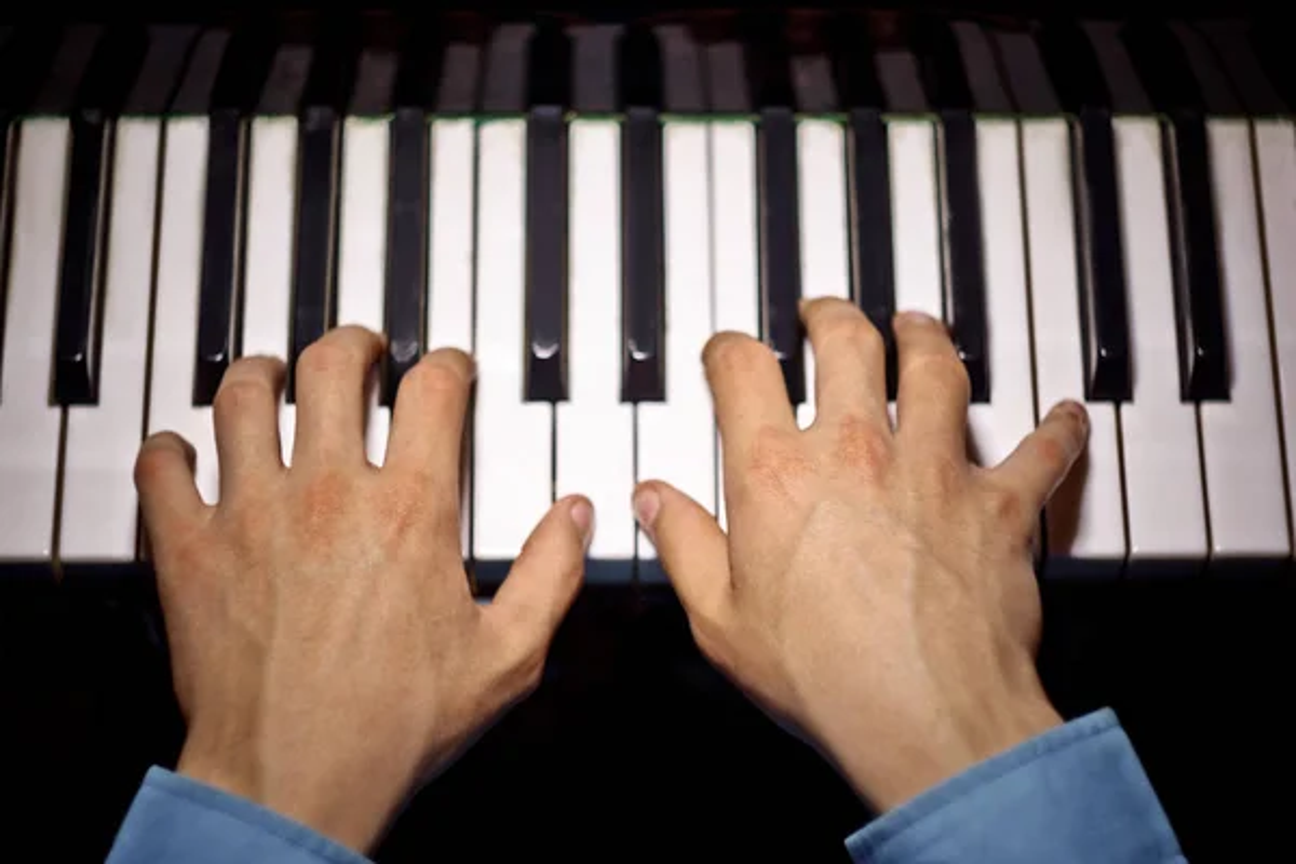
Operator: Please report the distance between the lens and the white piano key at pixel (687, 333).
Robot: Roughly 54.3 cm.
